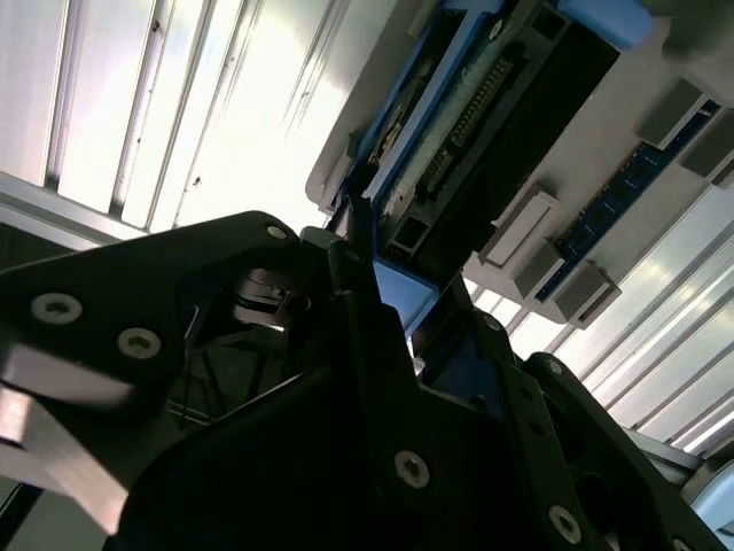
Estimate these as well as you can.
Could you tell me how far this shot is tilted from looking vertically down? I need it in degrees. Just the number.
31

